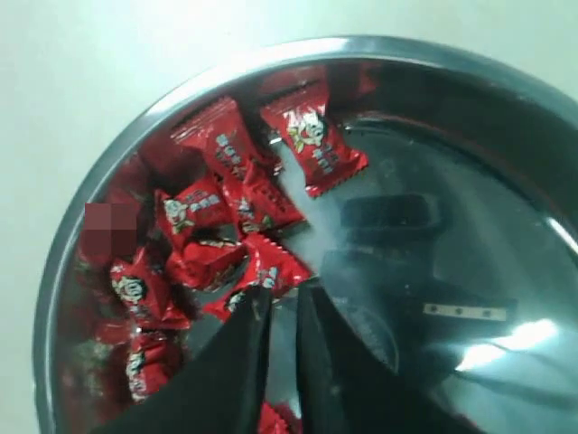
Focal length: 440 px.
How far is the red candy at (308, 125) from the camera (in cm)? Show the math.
Real size ≈ 4.0 cm
Edges: (290, 94), (340, 181)
Size in the image = √((340 − 290)² + (181 − 94)²) = 100 px
Depth = focal length × real size / size in the image = 440 × 4.0 / 100 = 17.6 cm
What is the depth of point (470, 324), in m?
0.172
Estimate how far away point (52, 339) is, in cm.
17.7
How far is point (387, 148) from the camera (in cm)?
18.3
